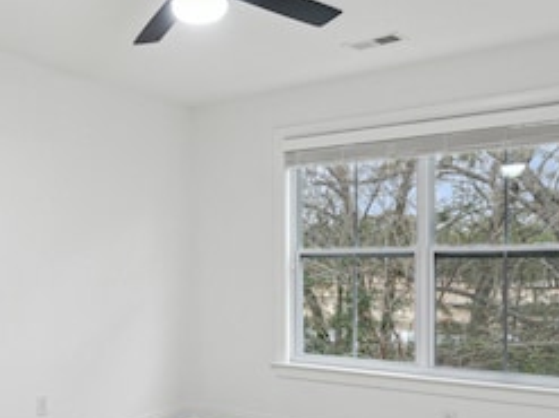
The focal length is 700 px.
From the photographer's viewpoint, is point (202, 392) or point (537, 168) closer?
point (537, 168)

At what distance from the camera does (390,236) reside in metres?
4.97

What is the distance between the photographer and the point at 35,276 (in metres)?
4.11

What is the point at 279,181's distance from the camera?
524 centimetres

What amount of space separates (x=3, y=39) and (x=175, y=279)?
2.33m

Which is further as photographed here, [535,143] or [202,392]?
[202,392]

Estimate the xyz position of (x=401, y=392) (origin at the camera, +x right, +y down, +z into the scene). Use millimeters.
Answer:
(750, 1184, 4689)

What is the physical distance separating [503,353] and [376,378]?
2.49 feet

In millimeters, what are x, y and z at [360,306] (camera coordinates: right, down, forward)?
(531, 686, 5057)

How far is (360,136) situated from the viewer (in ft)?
16.2

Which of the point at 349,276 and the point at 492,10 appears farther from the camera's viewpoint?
the point at 349,276

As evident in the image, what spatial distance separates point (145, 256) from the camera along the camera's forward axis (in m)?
5.10

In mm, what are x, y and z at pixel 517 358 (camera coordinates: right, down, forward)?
(1367, 907, 4532)

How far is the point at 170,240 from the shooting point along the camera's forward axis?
5379 millimetres

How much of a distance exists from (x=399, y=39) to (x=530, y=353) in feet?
6.53

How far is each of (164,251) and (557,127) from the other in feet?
8.71

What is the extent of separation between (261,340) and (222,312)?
0.39 meters

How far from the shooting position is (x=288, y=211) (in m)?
5.24

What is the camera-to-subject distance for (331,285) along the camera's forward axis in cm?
517

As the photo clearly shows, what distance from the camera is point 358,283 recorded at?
16.6 ft

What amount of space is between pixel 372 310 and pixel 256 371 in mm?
952
